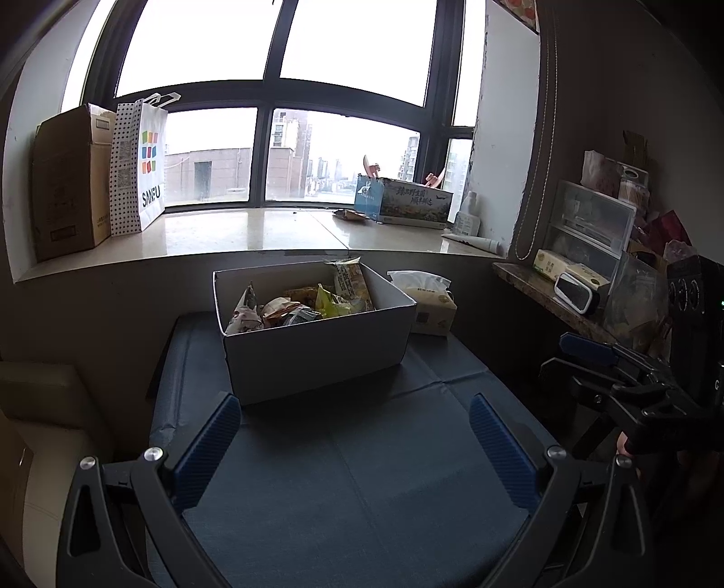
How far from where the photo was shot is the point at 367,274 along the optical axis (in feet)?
1.760

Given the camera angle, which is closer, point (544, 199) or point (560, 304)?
point (560, 304)

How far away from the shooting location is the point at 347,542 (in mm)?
211

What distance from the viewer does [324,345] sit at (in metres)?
0.371

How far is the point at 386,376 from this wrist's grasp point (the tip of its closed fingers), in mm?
331

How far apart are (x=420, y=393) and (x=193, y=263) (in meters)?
0.488

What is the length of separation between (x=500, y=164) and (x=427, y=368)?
2.476 feet

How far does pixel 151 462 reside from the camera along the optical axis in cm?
5.8

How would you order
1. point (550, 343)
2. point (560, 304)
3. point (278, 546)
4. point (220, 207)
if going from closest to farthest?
1. point (278, 546)
2. point (560, 304)
3. point (220, 207)
4. point (550, 343)

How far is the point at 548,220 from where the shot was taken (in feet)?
2.562

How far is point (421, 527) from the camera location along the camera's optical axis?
0.758 feet

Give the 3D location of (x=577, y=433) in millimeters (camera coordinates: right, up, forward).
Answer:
(1050, -575, 923)

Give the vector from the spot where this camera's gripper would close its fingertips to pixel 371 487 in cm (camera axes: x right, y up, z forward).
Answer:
(1.7, -16.5, 14.4)

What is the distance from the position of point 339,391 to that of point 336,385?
0.039ft

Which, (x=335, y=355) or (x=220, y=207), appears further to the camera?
(x=220, y=207)

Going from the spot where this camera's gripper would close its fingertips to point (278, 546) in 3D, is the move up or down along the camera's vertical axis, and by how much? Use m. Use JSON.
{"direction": "down", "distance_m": 0.195}

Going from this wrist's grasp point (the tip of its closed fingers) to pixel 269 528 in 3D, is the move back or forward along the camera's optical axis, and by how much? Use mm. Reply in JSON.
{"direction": "forward", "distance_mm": 79}

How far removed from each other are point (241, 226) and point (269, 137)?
461mm

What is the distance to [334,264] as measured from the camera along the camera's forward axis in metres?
0.520

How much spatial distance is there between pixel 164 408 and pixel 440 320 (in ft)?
1.714

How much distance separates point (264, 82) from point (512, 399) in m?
1.210

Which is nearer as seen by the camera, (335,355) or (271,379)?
(271,379)

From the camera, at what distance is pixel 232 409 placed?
10.2cm

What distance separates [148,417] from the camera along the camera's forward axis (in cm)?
59.6

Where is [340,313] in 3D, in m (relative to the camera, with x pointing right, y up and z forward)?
(-0.027, 0.000, 0.442)

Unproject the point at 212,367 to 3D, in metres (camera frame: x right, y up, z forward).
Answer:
(-0.234, -0.087, 0.403)

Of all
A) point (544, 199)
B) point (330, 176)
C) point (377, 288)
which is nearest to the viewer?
point (377, 288)
